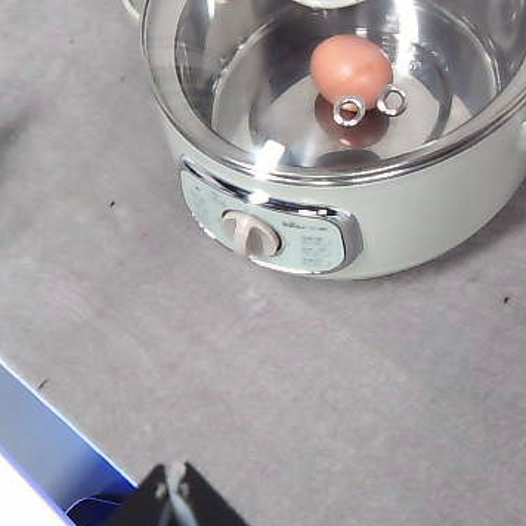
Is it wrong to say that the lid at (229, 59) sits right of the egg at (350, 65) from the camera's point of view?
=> Yes
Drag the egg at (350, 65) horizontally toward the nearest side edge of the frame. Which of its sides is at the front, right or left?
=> Right
